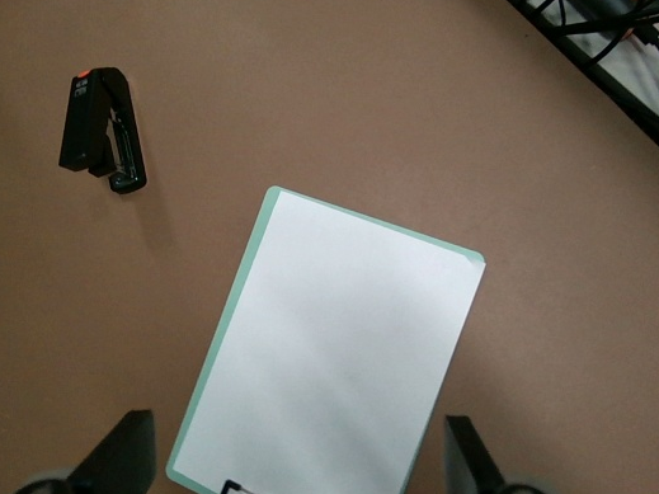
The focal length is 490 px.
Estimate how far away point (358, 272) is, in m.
0.47
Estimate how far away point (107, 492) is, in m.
0.12
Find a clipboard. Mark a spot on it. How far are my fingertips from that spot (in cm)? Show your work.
Where the fingertips would meet: at (303, 426), depth ≈ 16.4 cm
Clipboard: at (309, 413), depth ≈ 46.0 cm
Ahead = object depth - fingertip depth = 46.0 - 16.4 = 29.6 cm
Right of the fingertips ≈ -1.4 cm
Down from the fingertips ≈ 9.6 cm
Straight-line distance = √(ahead² + right² + down²) = √(29.6² + (-1.4)² + 9.6²) = 31.1 cm
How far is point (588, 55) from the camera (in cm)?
45.3
